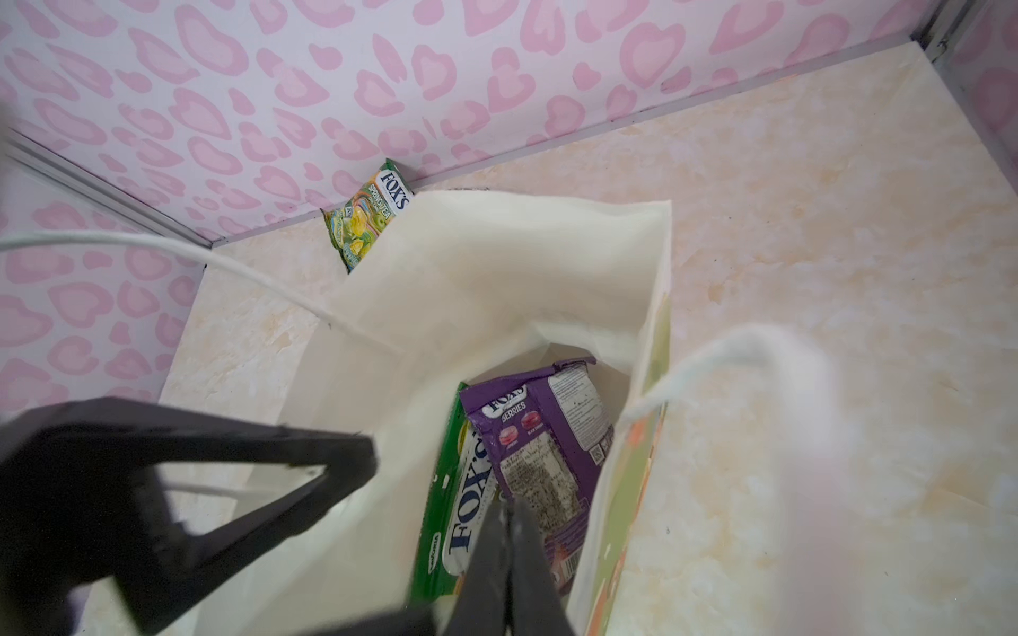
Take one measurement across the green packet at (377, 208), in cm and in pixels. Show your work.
True size ~ 14.4 cm
Edge pixels: (332, 244), (406, 186)
Apparent size = sqrt((406 - 332)**2 + (244 - 186)**2) = 94 px
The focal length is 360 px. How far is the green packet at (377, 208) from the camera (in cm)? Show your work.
Distance from the camera = focal length * true size / apparent size = 360 * 14.4 / 94 = 55.1 cm
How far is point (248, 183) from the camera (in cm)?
61.9
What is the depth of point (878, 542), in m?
0.26
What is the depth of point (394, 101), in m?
0.49
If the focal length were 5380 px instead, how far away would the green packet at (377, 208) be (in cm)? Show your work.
Distance from the camera = focal length * true size / apparent size = 5380 * 14.4 / 94 = 824.2 cm
